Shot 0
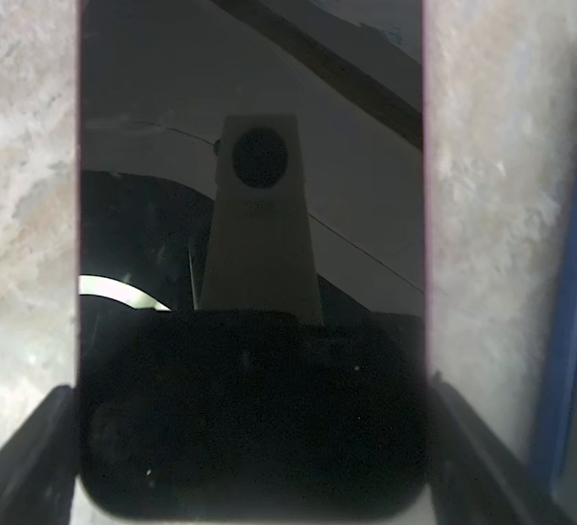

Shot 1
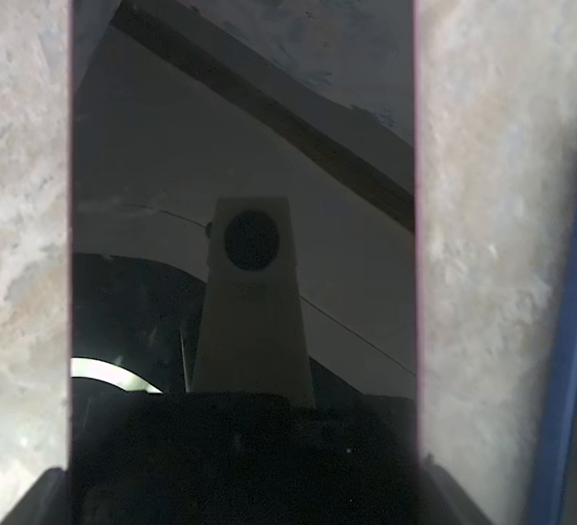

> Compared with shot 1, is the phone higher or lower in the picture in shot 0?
Higher
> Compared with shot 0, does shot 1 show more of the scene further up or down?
Up
